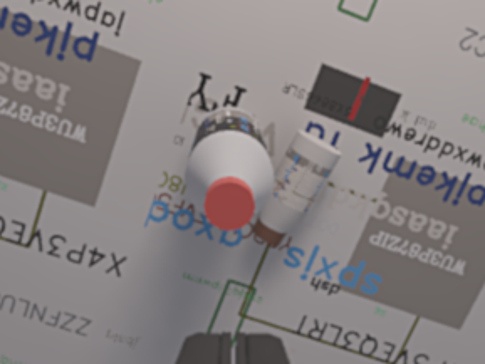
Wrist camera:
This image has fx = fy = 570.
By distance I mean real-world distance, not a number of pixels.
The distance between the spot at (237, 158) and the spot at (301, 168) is 5.0 in.
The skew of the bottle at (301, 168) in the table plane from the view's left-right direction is 62°.
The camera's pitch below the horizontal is 74°.
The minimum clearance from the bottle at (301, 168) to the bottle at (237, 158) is 0.6 in.
